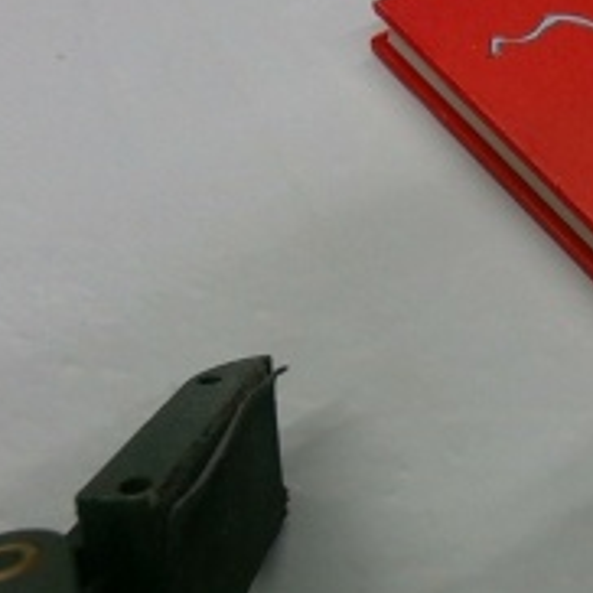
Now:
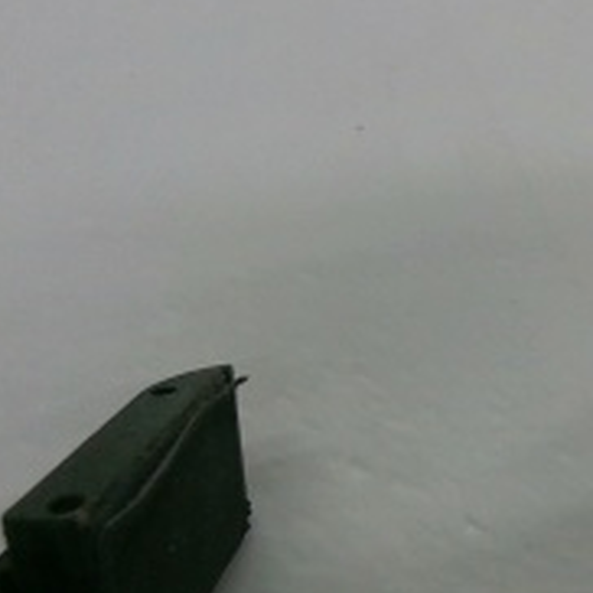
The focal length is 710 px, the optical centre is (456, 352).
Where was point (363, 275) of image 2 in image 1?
[67, 190]
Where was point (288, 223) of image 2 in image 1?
out of view
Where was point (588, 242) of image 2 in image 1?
[288, 112]
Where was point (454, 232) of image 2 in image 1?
[155, 132]
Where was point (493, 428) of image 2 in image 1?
[196, 301]
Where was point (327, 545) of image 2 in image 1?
[43, 435]
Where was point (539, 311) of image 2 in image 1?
[239, 186]
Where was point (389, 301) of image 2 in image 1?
[93, 208]
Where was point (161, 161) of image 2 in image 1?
out of view
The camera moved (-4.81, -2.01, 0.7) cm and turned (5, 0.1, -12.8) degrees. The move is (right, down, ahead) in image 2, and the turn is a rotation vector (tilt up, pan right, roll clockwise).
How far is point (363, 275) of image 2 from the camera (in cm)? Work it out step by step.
Match in image 1: (67, 190)
Lens distortion: small
With the camera's turn undone = (67, 190) rotated by (-5, -0.1, 12.8) degrees = (111, 173)
Disparity in x = 111 − 363 = -252 px
Pixels from centre = 111 − 456 = -345 px
Depth = (focal length × move right − pixels from centre × move ahead) / disparity = (710 × (-4.81) − (-345) × 0.7) / (-252) = (-3415.1 − (-241.5)) / (-252) = -3173.6 / (-252) = 12.6 cm
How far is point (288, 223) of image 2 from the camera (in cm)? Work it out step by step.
Match in image 1: out of view, so can't triangulate
Depth by eye ≈ 12.9 cm
